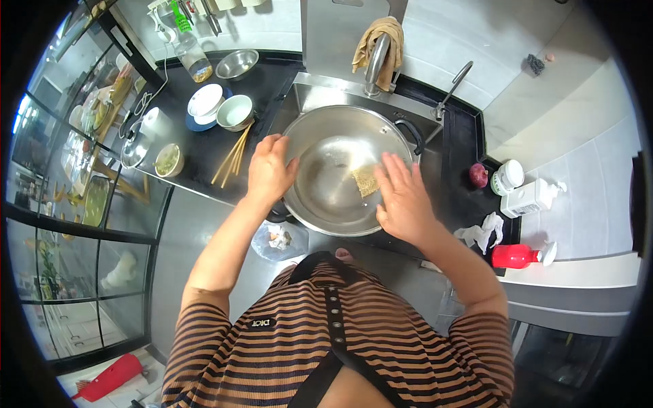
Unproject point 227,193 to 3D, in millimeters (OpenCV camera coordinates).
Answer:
(-296, -35, 576)

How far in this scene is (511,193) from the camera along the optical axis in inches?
19.56

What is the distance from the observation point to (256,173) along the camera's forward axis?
0.31 metres

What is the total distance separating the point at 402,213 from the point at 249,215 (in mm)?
229

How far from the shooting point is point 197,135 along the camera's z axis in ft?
1.95

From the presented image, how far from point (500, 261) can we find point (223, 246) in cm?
71.6

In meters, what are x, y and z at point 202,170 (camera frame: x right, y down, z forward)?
(-0.393, -0.108, 0.574)

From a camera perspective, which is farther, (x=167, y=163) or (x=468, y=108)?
(x=468, y=108)

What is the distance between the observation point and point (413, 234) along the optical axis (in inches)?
11.65

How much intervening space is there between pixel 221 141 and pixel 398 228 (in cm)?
57.2

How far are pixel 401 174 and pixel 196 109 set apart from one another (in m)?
0.69

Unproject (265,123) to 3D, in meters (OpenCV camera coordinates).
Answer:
(-0.192, -0.253, 0.600)

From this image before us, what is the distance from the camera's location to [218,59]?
2.095ft

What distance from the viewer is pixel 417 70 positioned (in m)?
0.56

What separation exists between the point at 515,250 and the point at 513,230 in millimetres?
167

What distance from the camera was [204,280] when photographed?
255 mm

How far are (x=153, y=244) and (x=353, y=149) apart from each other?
5.218 ft

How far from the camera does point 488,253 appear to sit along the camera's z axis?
526mm

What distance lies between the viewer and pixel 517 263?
39.7cm
